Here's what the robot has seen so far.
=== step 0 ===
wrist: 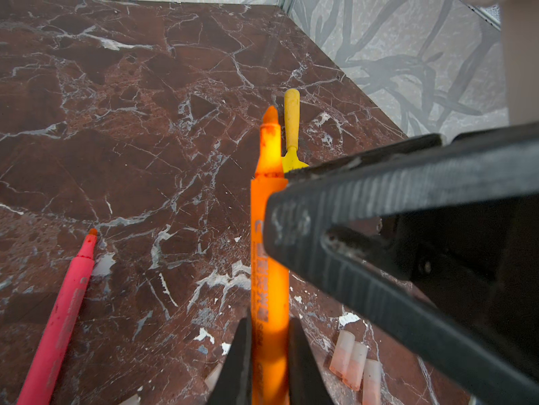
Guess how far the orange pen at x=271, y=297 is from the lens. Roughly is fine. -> about 82 mm
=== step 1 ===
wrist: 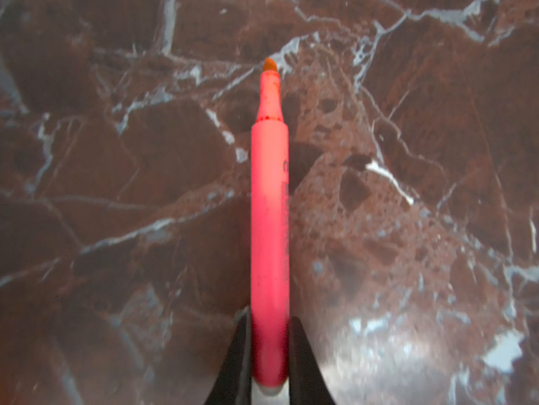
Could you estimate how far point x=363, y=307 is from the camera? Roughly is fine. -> about 103 mm
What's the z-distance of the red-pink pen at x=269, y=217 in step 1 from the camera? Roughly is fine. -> about 85 mm
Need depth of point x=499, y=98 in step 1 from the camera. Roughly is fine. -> about 106 mm
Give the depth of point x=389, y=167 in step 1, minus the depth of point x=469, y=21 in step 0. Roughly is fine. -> -311 mm
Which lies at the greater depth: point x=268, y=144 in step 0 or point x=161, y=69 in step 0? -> point x=161, y=69 in step 0
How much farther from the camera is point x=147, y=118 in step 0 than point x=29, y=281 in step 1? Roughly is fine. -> 179 mm
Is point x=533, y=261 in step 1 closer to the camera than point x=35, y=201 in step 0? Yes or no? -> yes
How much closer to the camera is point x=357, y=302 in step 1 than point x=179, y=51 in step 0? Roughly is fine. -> 256 mm
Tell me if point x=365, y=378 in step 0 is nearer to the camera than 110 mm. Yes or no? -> no
